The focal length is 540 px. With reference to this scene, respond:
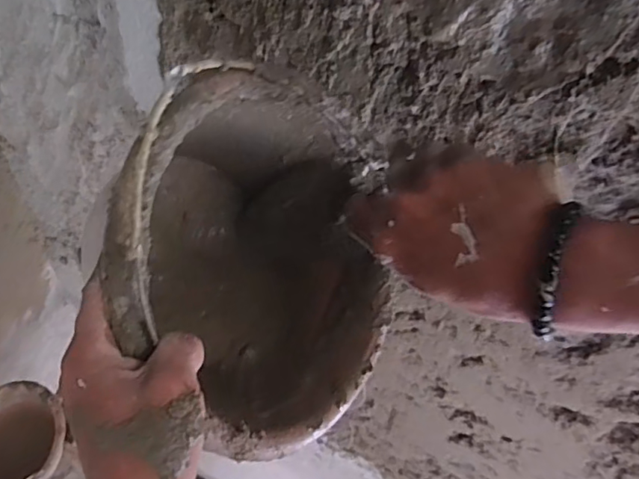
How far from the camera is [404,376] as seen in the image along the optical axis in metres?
0.880

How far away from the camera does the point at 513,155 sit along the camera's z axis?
0.475 metres

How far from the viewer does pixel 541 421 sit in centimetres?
79.5

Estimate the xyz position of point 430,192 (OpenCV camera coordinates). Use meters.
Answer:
(0.057, -0.026, 0.299)

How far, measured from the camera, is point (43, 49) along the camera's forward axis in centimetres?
69.3

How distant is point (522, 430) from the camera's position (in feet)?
2.750

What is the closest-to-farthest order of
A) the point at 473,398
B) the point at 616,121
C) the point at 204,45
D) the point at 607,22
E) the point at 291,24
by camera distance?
the point at 607,22, the point at 616,121, the point at 291,24, the point at 204,45, the point at 473,398

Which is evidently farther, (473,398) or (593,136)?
(473,398)

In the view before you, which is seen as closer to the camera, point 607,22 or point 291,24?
point 607,22

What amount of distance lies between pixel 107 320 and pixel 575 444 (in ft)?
2.371

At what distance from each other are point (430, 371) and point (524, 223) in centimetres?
59.6

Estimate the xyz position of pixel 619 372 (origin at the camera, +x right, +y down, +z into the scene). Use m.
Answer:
(0.310, 0.138, 0.640)

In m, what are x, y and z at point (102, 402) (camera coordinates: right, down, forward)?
(-0.101, 0.075, 0.243)

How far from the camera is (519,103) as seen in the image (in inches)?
17.10

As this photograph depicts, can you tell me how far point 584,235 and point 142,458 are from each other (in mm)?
224

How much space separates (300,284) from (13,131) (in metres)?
0.771

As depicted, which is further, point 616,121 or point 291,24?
point 291,24

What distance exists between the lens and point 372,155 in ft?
1.383

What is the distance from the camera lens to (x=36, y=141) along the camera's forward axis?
0.933 metres

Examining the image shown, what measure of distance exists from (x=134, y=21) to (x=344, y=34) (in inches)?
9.80

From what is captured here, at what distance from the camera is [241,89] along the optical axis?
12.96 inches

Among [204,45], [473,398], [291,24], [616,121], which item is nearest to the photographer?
[616,121]

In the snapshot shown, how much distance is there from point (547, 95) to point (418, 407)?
65.2cm
